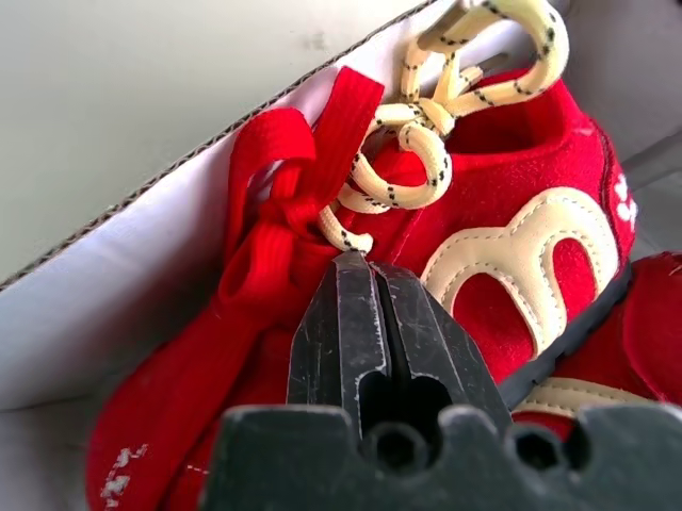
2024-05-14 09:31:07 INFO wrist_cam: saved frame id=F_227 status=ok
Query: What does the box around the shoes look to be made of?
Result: Corrugated cardboard
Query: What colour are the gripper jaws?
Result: The gripper jaws are black.
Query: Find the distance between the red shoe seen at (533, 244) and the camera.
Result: 0.103 metres
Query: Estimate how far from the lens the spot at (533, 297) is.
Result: 0.101 metres
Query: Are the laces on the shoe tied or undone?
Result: The laces are tied in a bow.
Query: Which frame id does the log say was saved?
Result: F_227
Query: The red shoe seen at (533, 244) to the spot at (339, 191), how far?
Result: 0.050 metres
